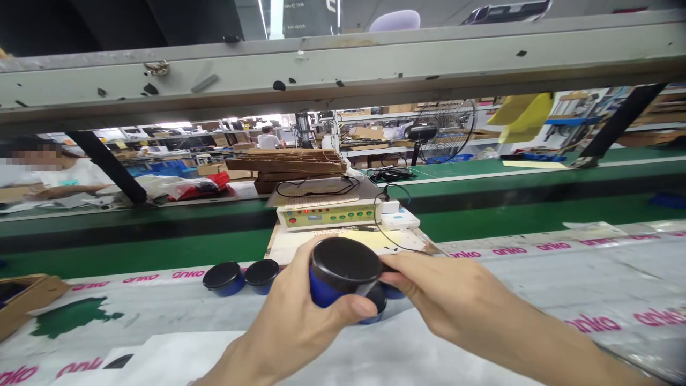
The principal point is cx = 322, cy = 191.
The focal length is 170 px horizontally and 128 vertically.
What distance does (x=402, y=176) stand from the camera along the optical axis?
83.8 cm

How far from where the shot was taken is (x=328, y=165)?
2.233 feet

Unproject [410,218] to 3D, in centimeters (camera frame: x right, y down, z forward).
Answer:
(22.5, 9.0, 42.5)

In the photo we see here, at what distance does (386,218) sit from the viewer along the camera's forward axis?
1.429 feet

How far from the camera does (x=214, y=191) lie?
824mm

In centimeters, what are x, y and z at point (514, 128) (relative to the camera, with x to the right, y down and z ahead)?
(77.7, -33.7, 67.4)

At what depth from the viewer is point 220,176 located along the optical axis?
951 millimetres

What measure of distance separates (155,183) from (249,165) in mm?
610

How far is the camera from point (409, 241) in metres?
0.375

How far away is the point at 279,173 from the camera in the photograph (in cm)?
73.6

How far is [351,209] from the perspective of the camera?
0.419m

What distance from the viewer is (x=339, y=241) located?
0.156 m

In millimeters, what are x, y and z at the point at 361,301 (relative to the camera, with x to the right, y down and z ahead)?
(24, 90, 104)
